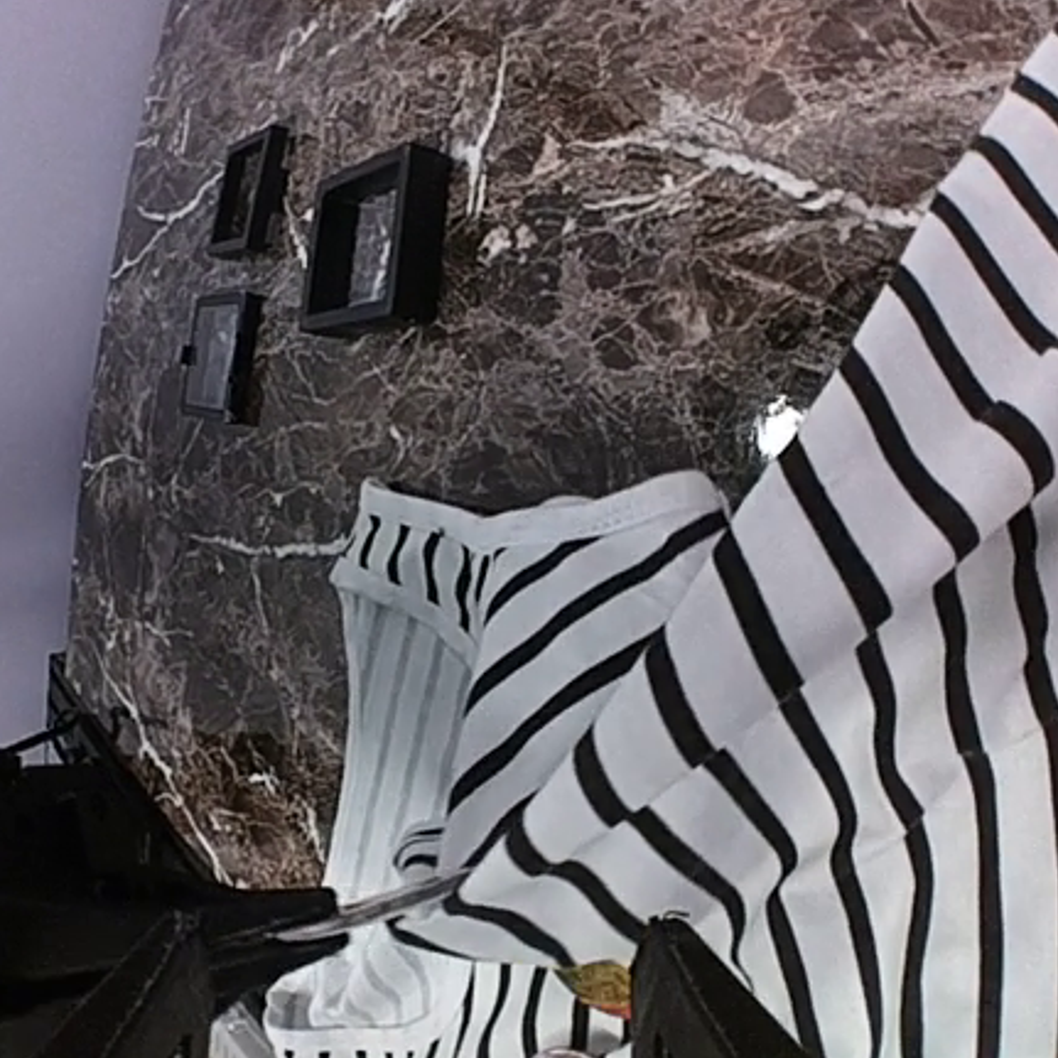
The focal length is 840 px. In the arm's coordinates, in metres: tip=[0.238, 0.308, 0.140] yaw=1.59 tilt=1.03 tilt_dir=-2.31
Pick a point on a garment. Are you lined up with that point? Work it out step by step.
Garment: pixel (911, 752)
Going straight down, the gripper lands at: (831, 823)
Offset right in the image ≈ 0.019 m
Offset up in the image ≈ 0.016 m
Image right, in the arm's axes = (cos(yaw), sin(yaw)) = (cos(1.59), sin(1.59)) = (-0.019, 1.000)
Image up, in the arm's axes = (-sin(yaw), cos(yaw)) = (-1.000, -0.019)
Move = offset right × image right + offset up × image up = 0.019 × (-0.019, 1.000) + 0.016 × (-1.000, -0.019) = (-0.016, 0.019) m
New position = tip + move = (0.238, 0.308) + (-0.016, 0.019) = (0.222, 0.327) m
Distance to move = √((-0.016)² + 0.019²) = 0.025 m
Lined up (within 0.02 m)? 0.025 ≥ 0.02, so no
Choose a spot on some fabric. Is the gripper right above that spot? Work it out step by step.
Fabric: pixel (533, 612)
Going straight down, the gripper lands at: (831, 823)
Offset right in the image ≈ -0.064 m
Offset up in the image ≈ 0.053 m
Image right, in the arm's axes = (cos(yaw), sin(yaw)) = (cos(1.59), sin(1.59)) = (-0.019, 1.000)
Image up, in the arm's axes = (-sin(yaw), cos(yaw)) = (-1.000, -0.019)
Move = offset right × image right + offset up × image up = -0.064 × (-0.019, 1.000) + 0.053 × (-1.000, -0.019) = (-0.052, -0.065) m
New position = tip + move = (0.238, 0.308) + (-0.052, -0.065) = (0.186, 0.243) m
Distance to move = √((-0.052)² + (-0.065)²) = 0.083 m
Lined up (within 0.02 m)? 0.083 ≥ 0.02, so no
